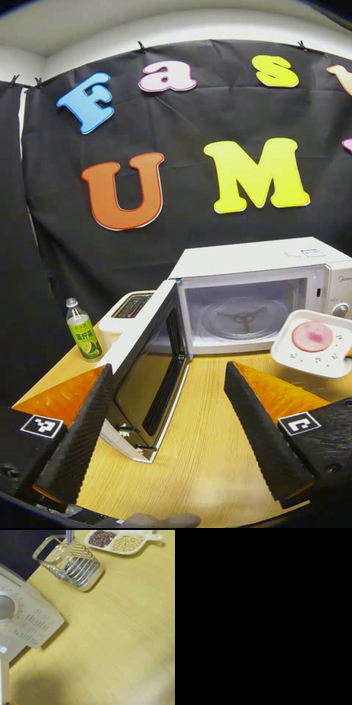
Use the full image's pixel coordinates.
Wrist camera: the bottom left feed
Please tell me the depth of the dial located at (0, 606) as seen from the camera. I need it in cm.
19.7 cm
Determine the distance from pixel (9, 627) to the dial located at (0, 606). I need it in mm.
48 mm
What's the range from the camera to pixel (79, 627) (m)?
0.293 m
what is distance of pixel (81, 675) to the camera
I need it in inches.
9.5 in
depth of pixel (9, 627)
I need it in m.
0.230 m
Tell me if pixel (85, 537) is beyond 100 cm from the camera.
No
